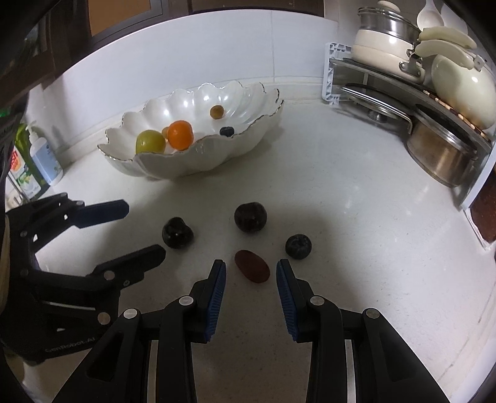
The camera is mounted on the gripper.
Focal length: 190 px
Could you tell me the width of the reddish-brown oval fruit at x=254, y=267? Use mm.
19 mm
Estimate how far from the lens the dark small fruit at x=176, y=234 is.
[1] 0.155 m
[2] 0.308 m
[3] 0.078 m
[1] 0.155 m
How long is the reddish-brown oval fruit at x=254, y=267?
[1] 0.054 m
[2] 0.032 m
[2] 0.032 m
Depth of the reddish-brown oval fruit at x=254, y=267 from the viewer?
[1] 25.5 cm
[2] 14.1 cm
[2] 14.1 cm
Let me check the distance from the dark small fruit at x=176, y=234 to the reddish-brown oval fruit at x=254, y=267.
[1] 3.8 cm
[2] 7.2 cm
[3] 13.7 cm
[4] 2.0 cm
[2] 7.2 cm
